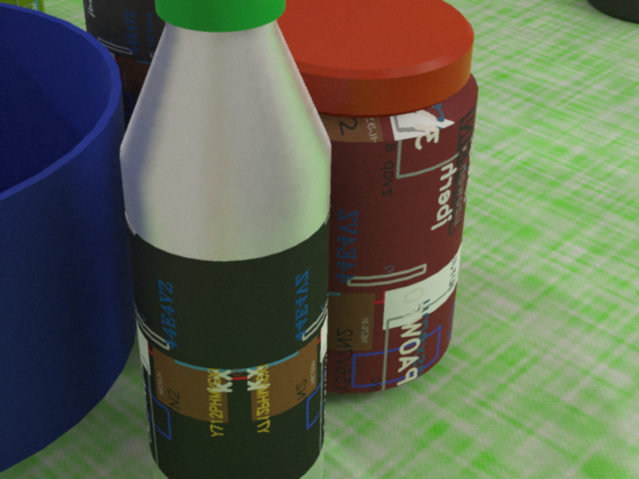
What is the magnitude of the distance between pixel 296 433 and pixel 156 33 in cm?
16.6

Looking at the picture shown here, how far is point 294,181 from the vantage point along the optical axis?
25.0 cm

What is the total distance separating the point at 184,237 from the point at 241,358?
39 mm

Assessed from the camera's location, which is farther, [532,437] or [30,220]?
[532,437]

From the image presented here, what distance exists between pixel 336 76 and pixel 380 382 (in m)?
0.111

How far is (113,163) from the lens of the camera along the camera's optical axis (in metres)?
0.330

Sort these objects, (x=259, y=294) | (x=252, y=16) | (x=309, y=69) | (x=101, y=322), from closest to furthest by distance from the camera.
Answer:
(x=252, y=16) → (x=259, y=294) → (x=309, y=69) → (x=101, y=322)

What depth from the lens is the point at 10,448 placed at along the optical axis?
32.7 cm

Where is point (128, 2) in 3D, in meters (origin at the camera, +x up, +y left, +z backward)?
(0.085, 0.069, -0.381)

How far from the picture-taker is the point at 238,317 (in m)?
0.264

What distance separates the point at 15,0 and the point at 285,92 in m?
0.360

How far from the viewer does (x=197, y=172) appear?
24.4cm

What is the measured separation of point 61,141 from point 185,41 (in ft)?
0.608

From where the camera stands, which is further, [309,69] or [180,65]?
[309,69]

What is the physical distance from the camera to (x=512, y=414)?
1.160 feet

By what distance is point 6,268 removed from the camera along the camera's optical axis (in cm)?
29.4

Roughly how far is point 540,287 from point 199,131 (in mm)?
210

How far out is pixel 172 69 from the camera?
0.242 meters

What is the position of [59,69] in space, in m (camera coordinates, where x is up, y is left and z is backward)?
(0.063, 0.096, -0.391)

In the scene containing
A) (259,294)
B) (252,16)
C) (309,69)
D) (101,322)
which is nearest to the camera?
(252,16)

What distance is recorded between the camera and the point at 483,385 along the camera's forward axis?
1.199 ft

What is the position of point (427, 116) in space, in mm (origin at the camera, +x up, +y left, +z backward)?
(35, -31, -304)
